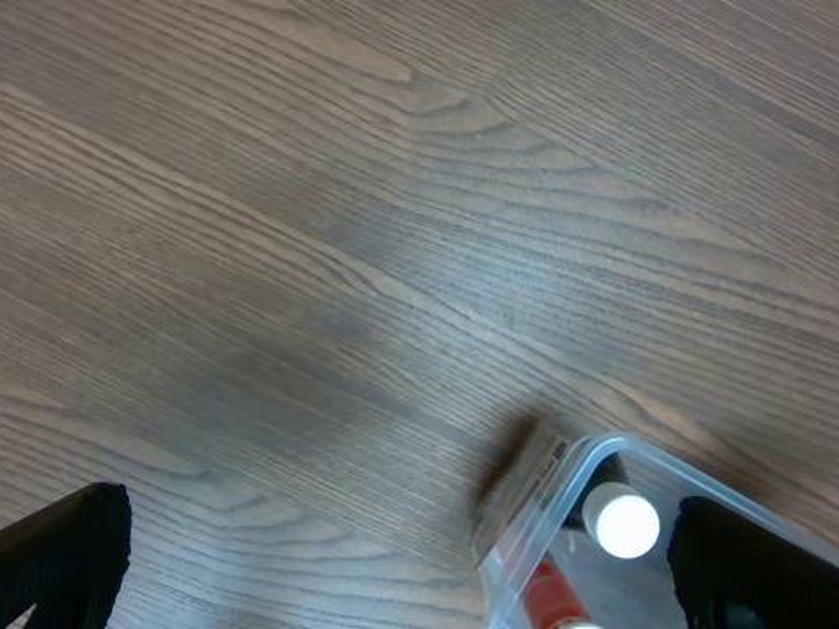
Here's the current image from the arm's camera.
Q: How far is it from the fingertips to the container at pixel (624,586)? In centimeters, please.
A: From the fingertips, the distance to the container at pixel (624,586) comes to 35.7 centimeters.
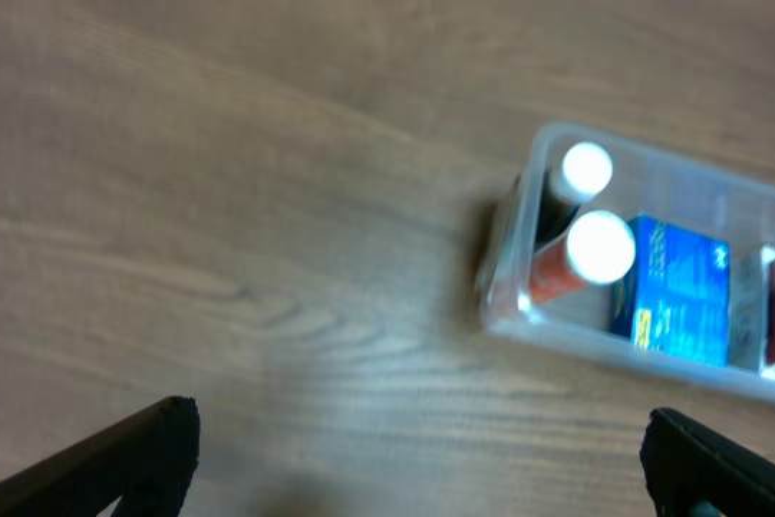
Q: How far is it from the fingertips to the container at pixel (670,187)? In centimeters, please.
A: From the fingertips, the distance to the container at pixel (670,187) comes to 29.8 centimeters.
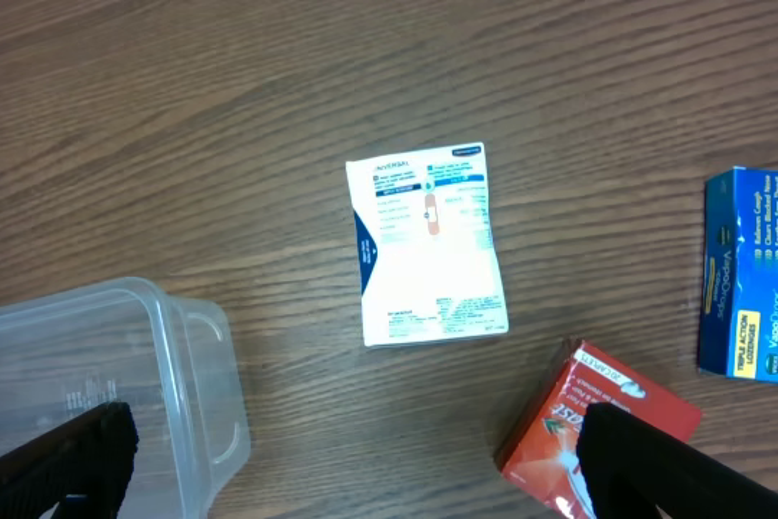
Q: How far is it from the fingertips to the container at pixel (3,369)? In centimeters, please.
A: From the fingertips, the distance to the container at pixel (3,369) comes to 35.8 centimeters.
